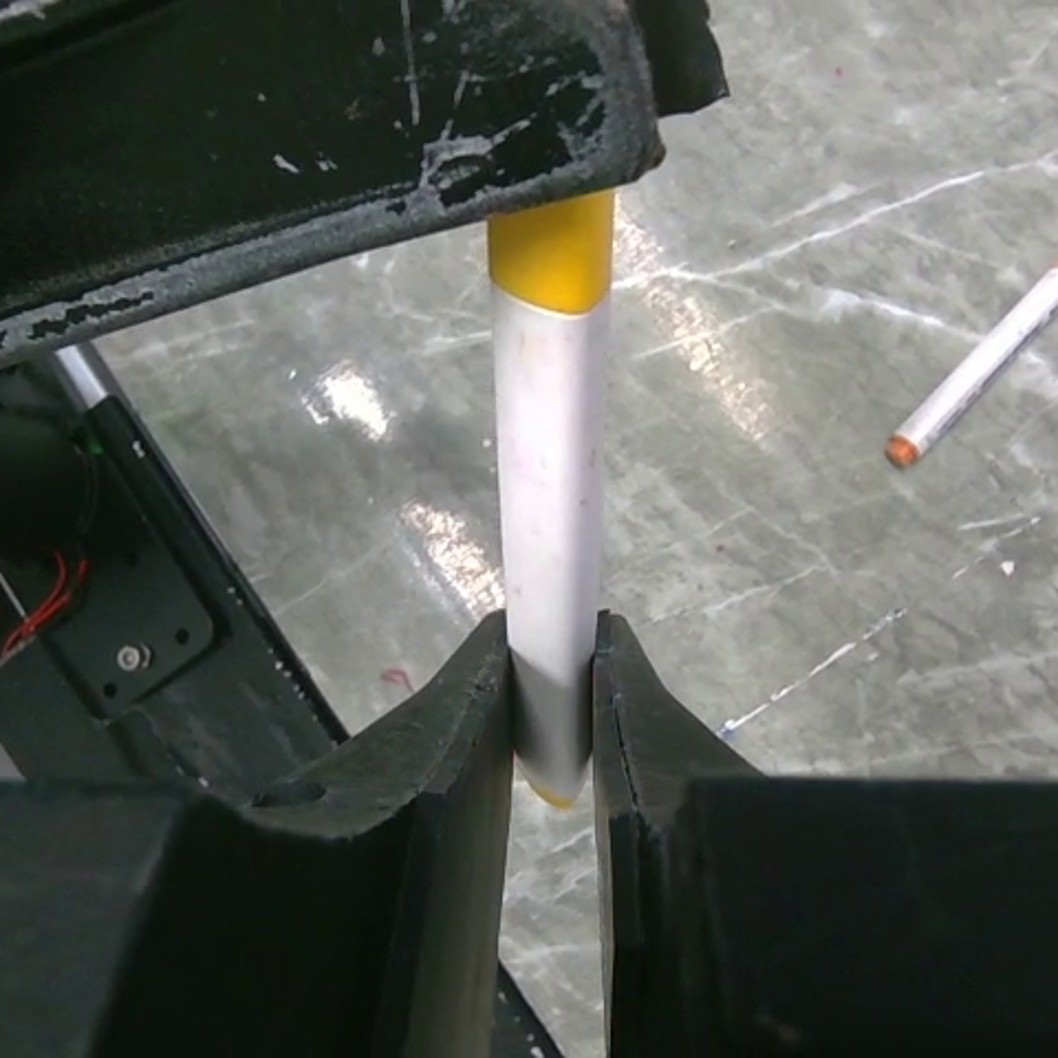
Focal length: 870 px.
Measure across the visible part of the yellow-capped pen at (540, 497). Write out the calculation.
True span ≈ 1.3 cm
Edge pixels: (501, 496), (600, 499)
Span in pixels = sqrt((600 - 501)^2 + (499 - 496)^2) = 99 px
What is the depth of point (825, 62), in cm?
34.1
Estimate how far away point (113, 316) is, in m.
0.082
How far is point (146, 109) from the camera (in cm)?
7.4
